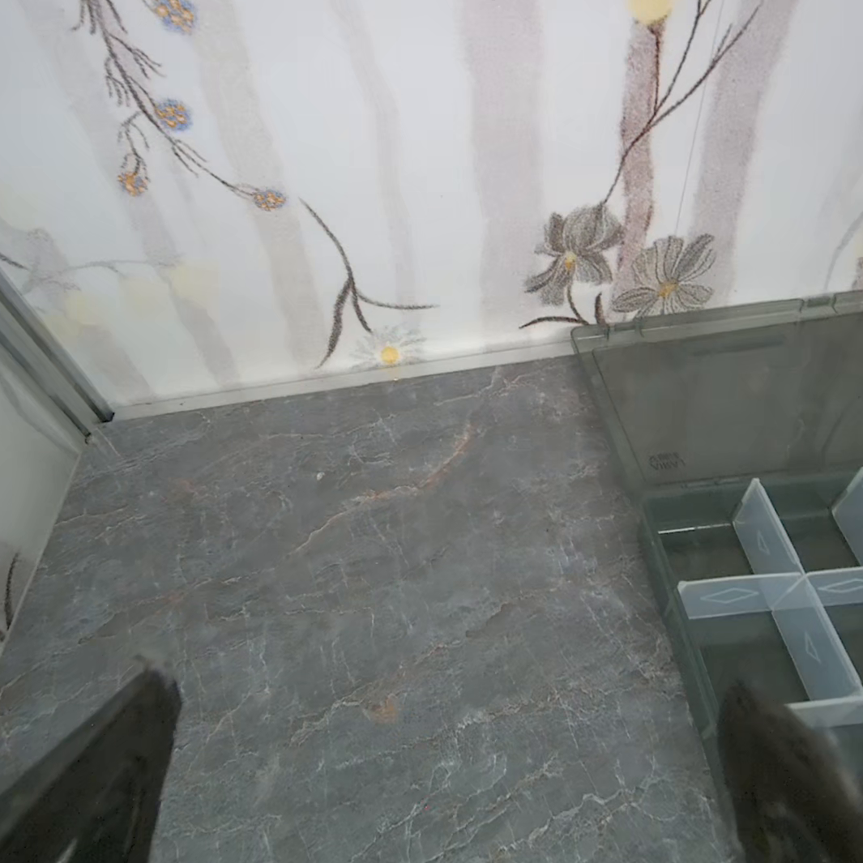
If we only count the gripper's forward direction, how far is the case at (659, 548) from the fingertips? The case at (659, 548) is 20.4 centimeters ahead.
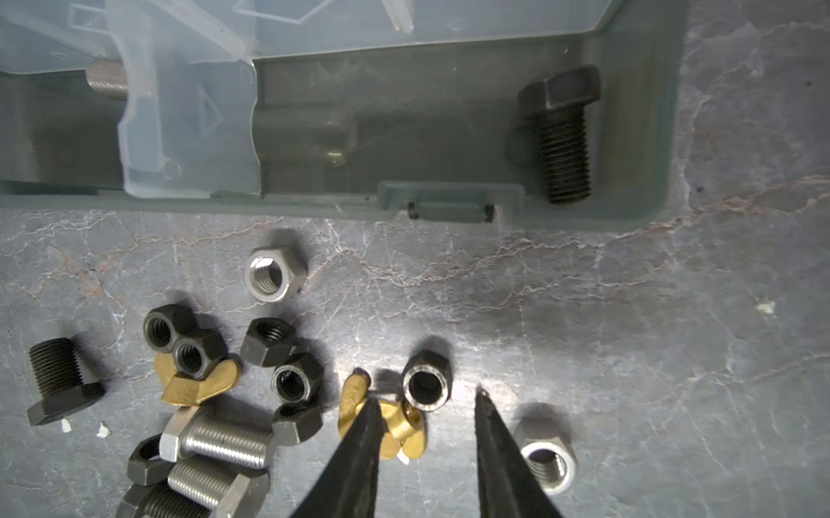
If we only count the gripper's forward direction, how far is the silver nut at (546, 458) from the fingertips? The silver nut at (546, 458) is 1.7 centimeters ahead.
